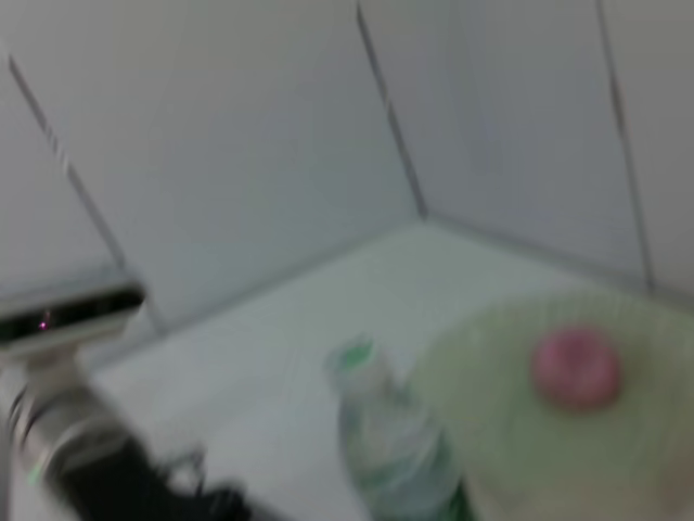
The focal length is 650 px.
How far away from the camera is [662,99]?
1.553 ft

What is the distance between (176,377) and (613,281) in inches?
19.62

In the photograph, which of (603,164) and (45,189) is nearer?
(603,164)

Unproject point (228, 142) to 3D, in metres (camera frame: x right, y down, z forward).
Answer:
(-0.162, -0.154, 0.847)

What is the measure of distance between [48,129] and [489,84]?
0.503 meters

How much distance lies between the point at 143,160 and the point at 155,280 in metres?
0.158

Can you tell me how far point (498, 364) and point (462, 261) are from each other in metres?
0.287

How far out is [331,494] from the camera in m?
0.519

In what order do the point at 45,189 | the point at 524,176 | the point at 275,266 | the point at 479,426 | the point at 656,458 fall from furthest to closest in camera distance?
the point at 275,266
the point at 45,189
the point at 524,176
the point at 479,426
the point at 656,458

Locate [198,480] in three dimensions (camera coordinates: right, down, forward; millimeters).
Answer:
(-138, 193, 587)

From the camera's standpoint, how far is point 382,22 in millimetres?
793

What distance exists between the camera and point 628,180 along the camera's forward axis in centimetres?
54.1

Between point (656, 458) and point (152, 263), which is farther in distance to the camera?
point (152, 263)

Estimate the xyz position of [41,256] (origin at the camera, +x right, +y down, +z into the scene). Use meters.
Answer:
(-0.379, -0.007, 0.804)

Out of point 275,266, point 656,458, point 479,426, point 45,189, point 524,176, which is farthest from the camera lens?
point 275,266

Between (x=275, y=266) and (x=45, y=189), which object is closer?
(x=45, y=189)

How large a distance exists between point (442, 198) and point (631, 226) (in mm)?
327

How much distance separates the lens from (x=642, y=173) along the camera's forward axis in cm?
52.3

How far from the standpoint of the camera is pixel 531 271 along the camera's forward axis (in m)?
0.758

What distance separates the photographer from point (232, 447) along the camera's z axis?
618 mm

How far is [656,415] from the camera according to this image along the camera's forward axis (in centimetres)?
47.4

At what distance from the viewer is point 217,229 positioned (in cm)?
87.5

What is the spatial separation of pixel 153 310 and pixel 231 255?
12.5 centimetres
